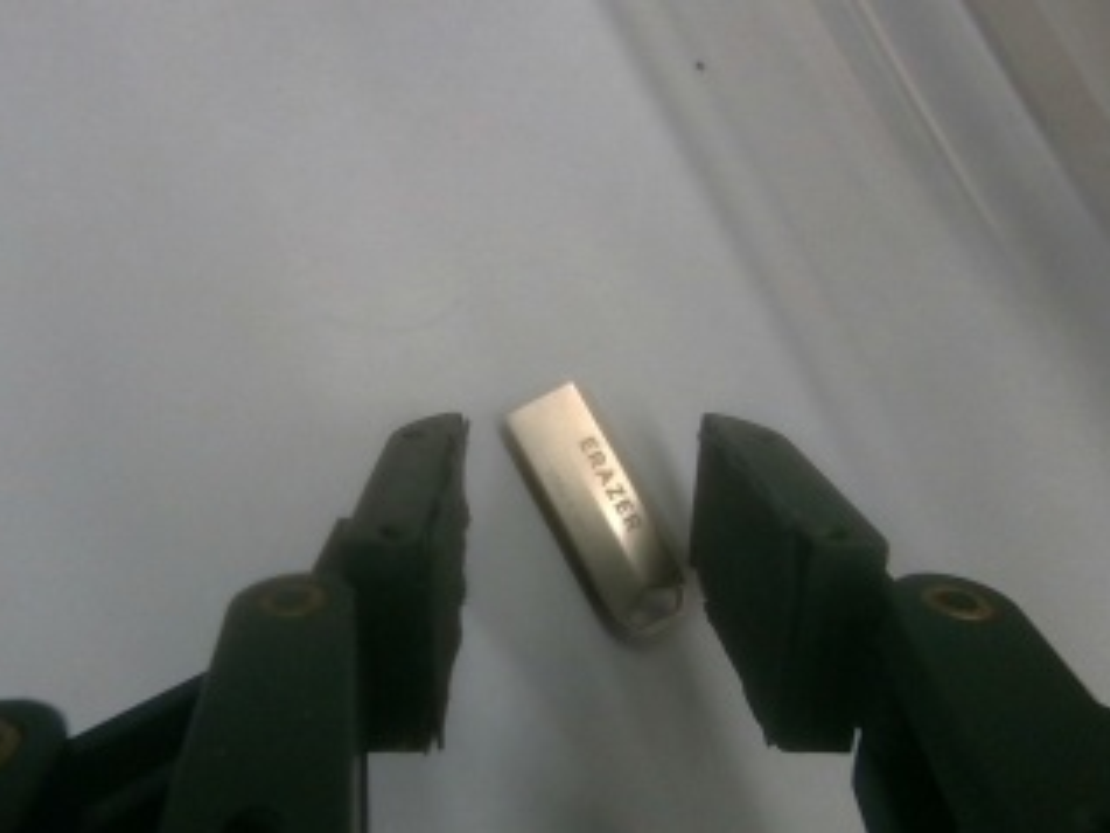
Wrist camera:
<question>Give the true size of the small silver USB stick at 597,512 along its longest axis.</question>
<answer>3.9 centimeters</answer>
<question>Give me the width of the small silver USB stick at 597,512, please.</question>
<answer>1.4 centimeters</answer>
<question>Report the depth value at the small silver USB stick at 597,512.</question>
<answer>11.3 centimeters</answer>
